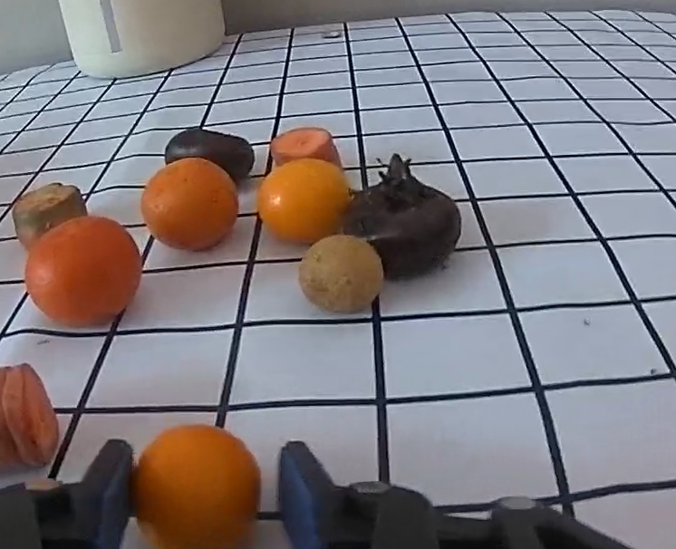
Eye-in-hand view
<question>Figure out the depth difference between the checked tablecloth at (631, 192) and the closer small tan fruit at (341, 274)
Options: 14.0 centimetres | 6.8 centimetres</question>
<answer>6.8 centimetres</answer>
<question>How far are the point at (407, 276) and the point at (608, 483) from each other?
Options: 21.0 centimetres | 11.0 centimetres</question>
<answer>11.0 centimetres</answer>
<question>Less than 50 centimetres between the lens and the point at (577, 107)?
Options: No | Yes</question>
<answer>Yes</answer>
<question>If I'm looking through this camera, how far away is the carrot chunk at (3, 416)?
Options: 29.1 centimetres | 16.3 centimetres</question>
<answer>16.3 centimetres</answer>
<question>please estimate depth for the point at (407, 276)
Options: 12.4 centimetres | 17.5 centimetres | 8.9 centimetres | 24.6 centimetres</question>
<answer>24.6 centimetres</answer>
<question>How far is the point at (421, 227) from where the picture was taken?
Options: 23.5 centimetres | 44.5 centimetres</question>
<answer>23.5 centimetres</answer>
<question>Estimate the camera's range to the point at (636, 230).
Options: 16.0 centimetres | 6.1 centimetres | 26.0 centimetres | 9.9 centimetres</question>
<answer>26.0 centimetres</answer>
